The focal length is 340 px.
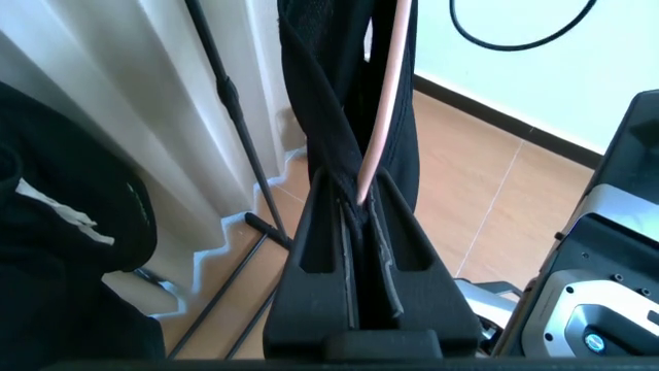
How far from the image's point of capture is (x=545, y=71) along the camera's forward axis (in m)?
1.283

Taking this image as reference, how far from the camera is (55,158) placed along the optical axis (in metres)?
0.459

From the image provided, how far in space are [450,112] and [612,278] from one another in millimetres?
1366

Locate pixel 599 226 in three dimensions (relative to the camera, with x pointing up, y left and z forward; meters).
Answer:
(-0.050, -0.336, 0.406)

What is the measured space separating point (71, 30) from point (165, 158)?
35.8 centimetres

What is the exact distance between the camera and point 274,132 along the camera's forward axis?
3.983 ft

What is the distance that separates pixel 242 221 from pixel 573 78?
1380 millimetres

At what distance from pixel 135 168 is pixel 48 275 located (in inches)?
16.35

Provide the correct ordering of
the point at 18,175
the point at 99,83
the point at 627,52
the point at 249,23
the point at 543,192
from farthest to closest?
the point at 543,192 → the point at 627,52 → the point at 249,23 → the point at 99,83 → the point at 18,175

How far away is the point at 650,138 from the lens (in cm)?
44.6

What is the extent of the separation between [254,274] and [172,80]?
30.92 inches

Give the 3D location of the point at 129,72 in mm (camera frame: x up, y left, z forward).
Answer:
(219, 382, 646)

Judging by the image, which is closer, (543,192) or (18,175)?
(18,175)

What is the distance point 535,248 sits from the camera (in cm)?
127.2

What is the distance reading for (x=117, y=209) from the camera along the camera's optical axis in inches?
22.35

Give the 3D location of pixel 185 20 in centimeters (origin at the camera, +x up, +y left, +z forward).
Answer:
(33.0, 27.9, 66.5)

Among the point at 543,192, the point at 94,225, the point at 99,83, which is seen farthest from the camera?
the point at 543,192

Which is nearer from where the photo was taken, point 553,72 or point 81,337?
point 81,337

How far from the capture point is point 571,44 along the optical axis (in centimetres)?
115.2

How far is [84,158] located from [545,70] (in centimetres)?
149.6

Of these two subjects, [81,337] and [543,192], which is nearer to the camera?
[81,337]

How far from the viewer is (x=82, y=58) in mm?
553

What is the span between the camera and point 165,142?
816 mm
